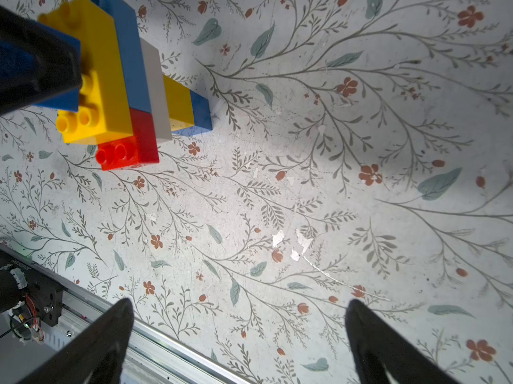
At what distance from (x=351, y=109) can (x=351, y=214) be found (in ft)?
0.30

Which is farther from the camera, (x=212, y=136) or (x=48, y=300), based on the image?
(x=48, y=300)

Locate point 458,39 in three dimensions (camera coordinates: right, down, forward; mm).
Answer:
(155, -110, 176)

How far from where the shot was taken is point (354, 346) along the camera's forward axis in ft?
0.31

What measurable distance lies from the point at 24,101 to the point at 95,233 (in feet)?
0.87

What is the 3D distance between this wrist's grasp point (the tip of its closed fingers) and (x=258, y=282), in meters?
0.15

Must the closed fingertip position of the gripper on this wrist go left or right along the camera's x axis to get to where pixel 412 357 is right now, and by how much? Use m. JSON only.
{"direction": "right", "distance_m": 0.052}

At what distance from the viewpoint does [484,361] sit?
0.20m

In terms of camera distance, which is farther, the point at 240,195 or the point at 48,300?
the point at 48,300

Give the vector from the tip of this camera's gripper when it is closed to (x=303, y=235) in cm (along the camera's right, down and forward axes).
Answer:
(5.3, -0.8, 12.7)

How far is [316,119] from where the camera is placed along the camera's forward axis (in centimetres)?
20.7

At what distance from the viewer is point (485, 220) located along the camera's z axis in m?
0.19

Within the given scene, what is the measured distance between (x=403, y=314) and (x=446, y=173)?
0.12m

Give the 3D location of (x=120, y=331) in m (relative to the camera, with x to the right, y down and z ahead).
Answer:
(-0.054, 0.052, 0.083)

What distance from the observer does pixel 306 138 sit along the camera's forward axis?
0.21m

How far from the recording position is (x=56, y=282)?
0.33 meters

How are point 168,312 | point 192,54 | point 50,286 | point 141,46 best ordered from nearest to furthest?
1. point 141,46
2. point 192,54
3. point 168,312
4. point 50,286

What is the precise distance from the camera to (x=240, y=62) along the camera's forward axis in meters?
0.22

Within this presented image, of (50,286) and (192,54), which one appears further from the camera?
(50,286)

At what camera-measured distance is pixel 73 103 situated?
0.10 m

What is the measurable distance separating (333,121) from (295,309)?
182 millimetres

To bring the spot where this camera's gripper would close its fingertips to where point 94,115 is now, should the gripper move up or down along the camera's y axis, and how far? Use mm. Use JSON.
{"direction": "up", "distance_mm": 86}

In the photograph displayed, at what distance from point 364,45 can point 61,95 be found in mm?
222

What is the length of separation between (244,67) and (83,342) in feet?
0.74

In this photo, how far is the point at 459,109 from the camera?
0.18m

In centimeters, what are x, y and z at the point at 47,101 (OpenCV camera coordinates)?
(-9.7, -3.9, 9.2)

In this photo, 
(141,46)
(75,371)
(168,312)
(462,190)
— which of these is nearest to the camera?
(75,371)
